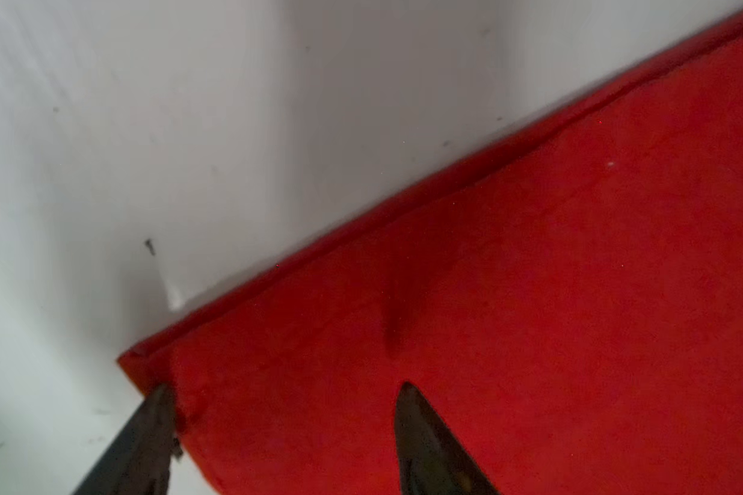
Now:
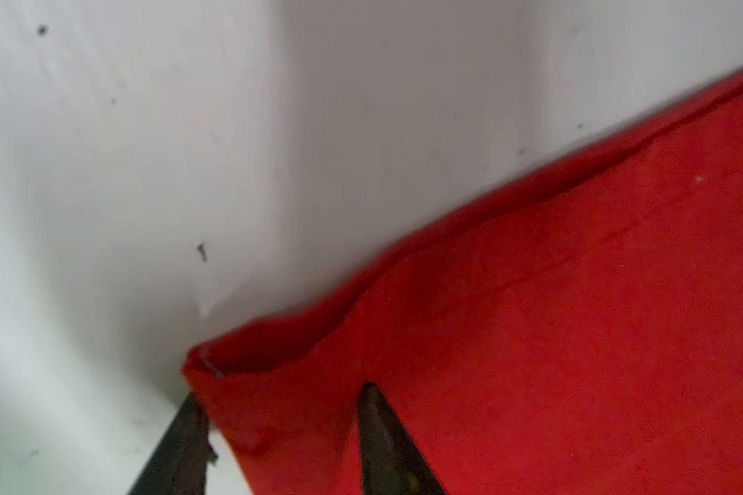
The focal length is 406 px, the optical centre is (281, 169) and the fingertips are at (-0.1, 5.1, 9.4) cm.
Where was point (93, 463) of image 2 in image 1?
[58, 452]
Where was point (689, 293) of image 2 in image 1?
[617, 270]
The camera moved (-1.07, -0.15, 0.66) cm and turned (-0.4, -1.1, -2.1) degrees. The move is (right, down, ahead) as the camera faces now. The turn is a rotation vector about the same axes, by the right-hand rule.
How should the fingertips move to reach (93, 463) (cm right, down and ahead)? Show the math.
Match in image 1: (58, 452)
Lens distortion: small
Without the rotation = (58, 452) rotated by (0.4, 1.1, 2.1) degrees = (59, 437)
Parallax in x = 59 − 93 = -34 px
Pixels from centre = 59 − 281 = -222 px
Depth = (focal length × move right − pixels from centre × move ahead) / parallax = (406 × (-1.07) − (-222) × 0.66) / (-34) = (-434.42 − (-146.52)) / (-34) = -287.9 / (-34) = 8.5 cm
Right of the camera ≈ -3.9 cm
Down from the camera ≈ 5.7 cm
From the fingertips = (right, down, depth) − fingertips = (-3.9, 5.7, 8.5) − (-0.1, 5.1, 9.4) = (-3.8, 0.6, -0.9) cm
Between the fingers? maybe
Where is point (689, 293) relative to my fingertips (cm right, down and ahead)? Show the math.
Match in image 1: (617, 270)
Lens distortion: small
Without the rotation = (617, 270) rotated by (0.4, 1.1, 2.1) degrees = (626, 281)
Parallax in x = 626 − 689 = -63 px
Pixels from centre = 626 − 281 = 345 px
Depth = (focal length × move right − pixels from centre × move ahead) / parallax = (406 × (-1.07) − 345 × 0.66) / (-63) = (-434.42 − 227.7) / (-63) = -662.12 / (-63) = 10.5 cm
Right of the camera ≈ 10.6 cm
Down from the camera ≈ 3.0 cm
From the fingertips = (right, down, depth) − fingertips = (10.6, 3.0, 10.5) − (-0.1, 5.1, 9.4) = (10.7, -2.1, 1.1) cm
Between the fingers? no
